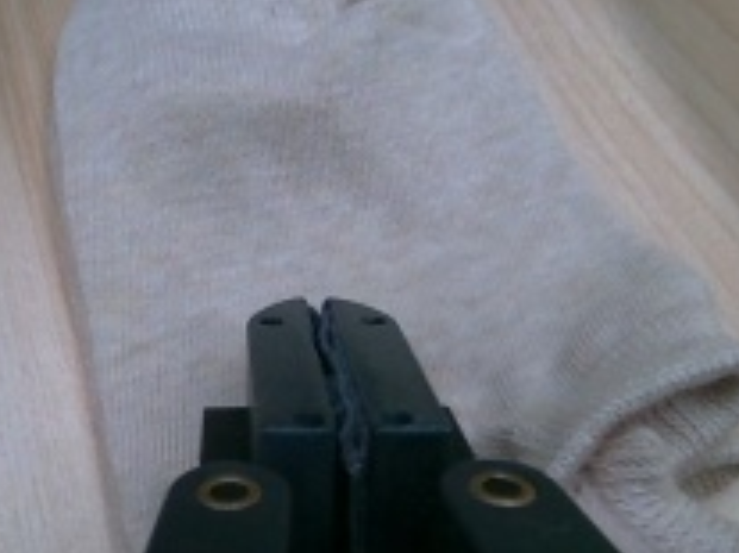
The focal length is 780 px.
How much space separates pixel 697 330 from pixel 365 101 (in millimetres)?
58

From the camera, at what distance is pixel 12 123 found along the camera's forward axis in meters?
0.134

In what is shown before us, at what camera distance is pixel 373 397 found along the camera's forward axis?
0.074 meters

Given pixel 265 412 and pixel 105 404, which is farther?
pixel 105 404

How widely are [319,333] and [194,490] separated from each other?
3.0cm

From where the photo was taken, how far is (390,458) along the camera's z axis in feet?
0.228

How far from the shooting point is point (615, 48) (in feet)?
0.489

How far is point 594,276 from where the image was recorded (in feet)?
0.413

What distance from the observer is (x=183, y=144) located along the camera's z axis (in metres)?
0.122

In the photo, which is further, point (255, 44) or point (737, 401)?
point (255, 44)

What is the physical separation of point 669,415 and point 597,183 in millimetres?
49

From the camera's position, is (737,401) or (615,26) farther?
(615,26)

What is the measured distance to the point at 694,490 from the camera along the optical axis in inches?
3.90

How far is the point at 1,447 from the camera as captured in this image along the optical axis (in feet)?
0.354

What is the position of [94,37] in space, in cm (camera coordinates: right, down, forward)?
(-5.1, -4.4, 13.9)

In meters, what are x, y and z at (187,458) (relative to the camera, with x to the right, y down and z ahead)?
(-0.026, 0.026, 0.108)

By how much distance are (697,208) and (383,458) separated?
0.087 meters

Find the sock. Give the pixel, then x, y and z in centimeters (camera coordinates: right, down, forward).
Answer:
[333, 165], at (-0.6, -1.6, 11.6)
